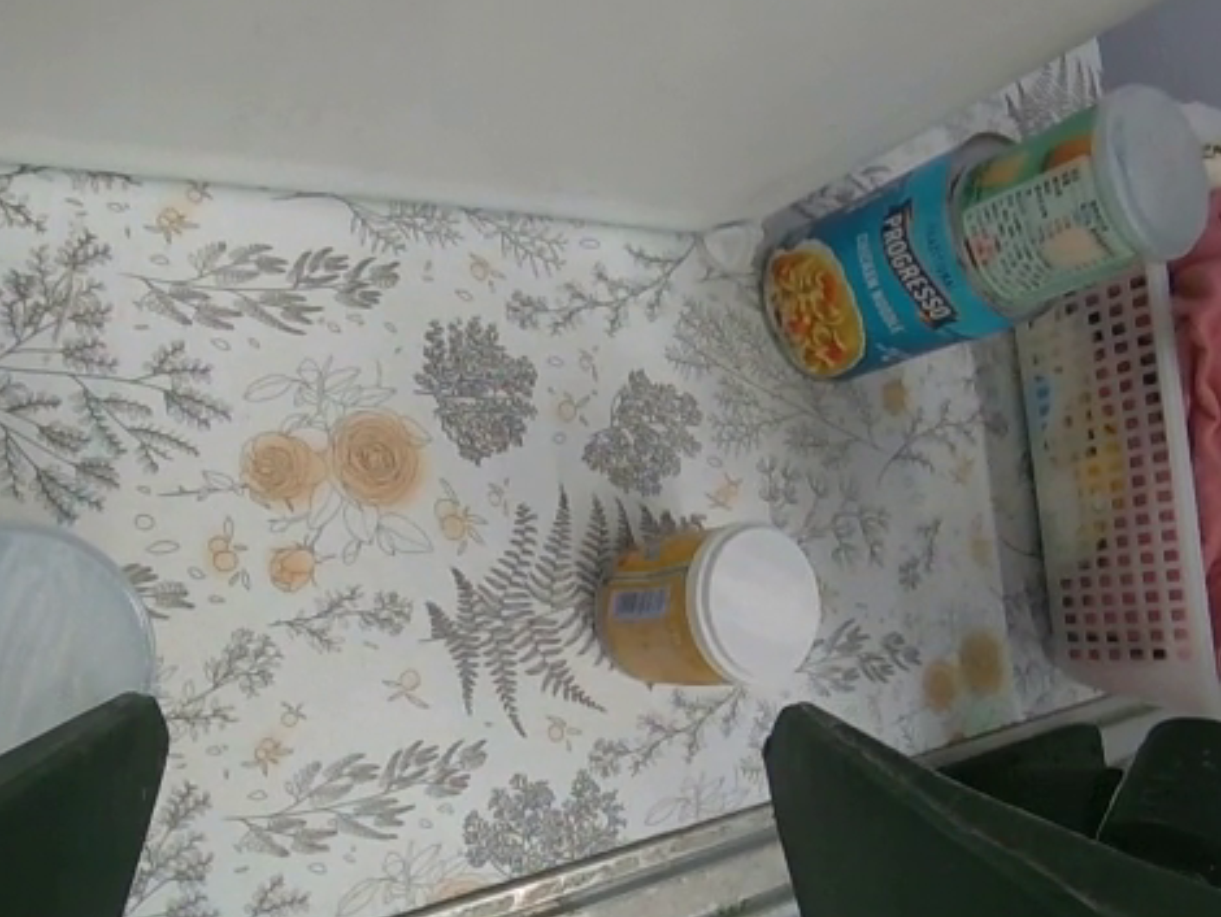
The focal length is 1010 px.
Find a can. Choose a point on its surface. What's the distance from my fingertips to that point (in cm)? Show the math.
Where the fingertips would meet: at (452, 722), depth ≈ 14.9 cm
Can: at (868, 289), depth ≈ 46.4 cm
Ahead = object depth - fingertip depth = 46.4 - 14.9 = 31.5 cm
Right of the fingertips ≈ 18.4 cm
Down from the fingertips ≈ -16.0 cm
Distance = √(ahead² + right² + down²) = √(31.5² + 18.4² + (-16.0)²) = 39.8 cm
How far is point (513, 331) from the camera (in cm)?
44.6
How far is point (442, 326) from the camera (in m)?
0.429
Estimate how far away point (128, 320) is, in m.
0.366
